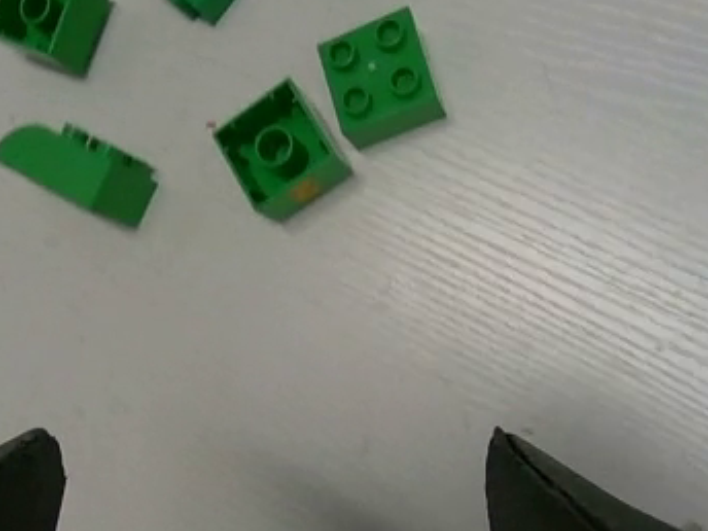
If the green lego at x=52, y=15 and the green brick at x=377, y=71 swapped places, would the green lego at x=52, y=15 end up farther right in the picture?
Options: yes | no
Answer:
yes
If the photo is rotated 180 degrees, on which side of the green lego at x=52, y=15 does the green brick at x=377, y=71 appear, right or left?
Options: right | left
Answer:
left
